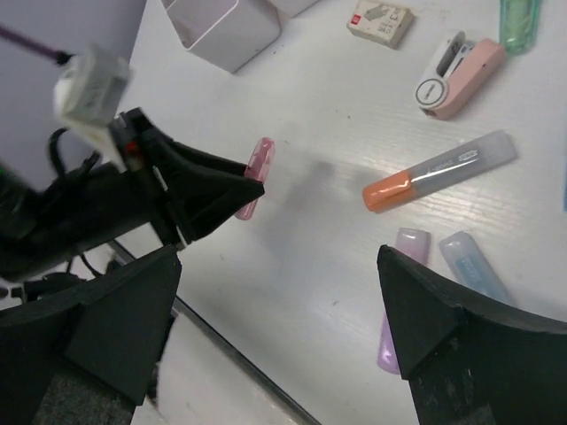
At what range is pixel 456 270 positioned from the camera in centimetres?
25.7

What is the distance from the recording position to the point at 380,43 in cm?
32.4

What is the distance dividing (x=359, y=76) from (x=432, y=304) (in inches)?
11.52

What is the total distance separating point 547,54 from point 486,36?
1.80 inches

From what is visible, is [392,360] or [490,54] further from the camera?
[392,360]

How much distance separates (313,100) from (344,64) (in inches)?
1.86

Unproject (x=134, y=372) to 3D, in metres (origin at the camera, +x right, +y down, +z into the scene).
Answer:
(-0.049, 0.050, 0.107)

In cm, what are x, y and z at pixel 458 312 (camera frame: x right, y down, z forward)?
(3.8, 2.3, 7.9)

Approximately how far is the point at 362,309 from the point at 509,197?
14.8 centimetres

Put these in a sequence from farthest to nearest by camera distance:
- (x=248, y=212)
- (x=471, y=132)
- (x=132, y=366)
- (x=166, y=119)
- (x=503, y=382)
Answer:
(x=166, y=119)
(x=248, y=212)
(x=471, y=132)
(x=132, y=366)
(x=503, y=382)

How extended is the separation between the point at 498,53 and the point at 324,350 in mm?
283

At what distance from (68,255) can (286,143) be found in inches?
9.08

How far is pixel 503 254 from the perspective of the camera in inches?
9.72

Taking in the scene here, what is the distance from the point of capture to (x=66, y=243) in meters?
0.25

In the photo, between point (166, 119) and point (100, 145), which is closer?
point (100, 145)

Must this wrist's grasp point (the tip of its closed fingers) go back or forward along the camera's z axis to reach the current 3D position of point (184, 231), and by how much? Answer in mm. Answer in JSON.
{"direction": "forward", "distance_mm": 135}

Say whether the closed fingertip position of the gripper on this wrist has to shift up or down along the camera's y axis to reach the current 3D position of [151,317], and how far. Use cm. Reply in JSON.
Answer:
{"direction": "down", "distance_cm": 1.8}

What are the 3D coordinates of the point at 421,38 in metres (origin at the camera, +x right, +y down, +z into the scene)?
(0.114, -0.151, 0.303)

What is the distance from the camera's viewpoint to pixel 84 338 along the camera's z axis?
0.267 ft

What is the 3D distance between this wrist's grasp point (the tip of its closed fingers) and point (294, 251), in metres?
0.21

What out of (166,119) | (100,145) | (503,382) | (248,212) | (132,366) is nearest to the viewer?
(503,382)

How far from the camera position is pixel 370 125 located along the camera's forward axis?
0.32 m

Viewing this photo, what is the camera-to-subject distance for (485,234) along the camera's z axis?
25.6 cm

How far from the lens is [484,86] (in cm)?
26.7

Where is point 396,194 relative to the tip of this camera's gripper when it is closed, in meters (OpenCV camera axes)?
(0.092, -0.032, 0.137)

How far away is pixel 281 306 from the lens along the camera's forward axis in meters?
0.36
